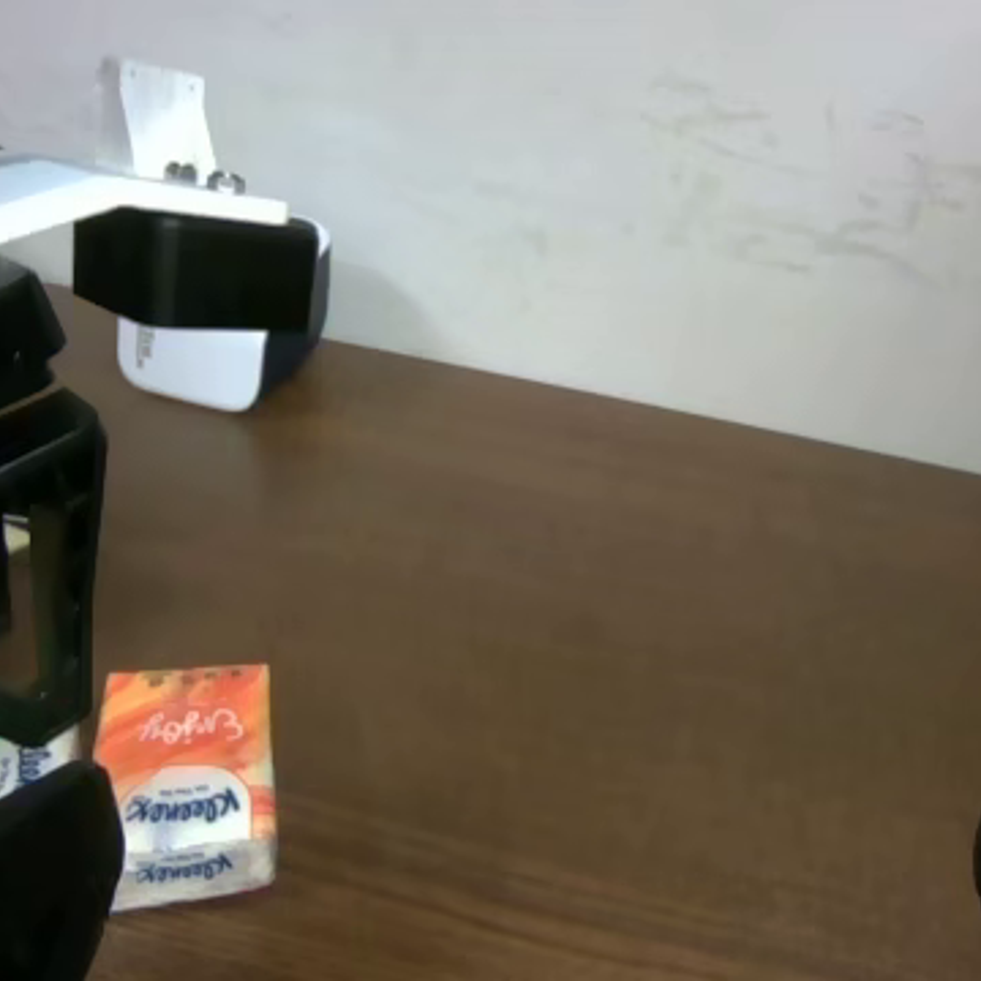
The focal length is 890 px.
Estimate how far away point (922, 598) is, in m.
0.462
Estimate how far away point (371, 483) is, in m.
0.475
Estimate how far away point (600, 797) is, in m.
0.313
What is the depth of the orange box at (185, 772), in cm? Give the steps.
Actual span ≈ 7.1 cm
Opposite edges: (180, 672), (192, 898)
Span in the image = √((192 − 180)² + (898 − 672)²) = 226 px
Distance = focal length × actual span / span in the image = 890 × 7.1 / 226 = 28.0 cm
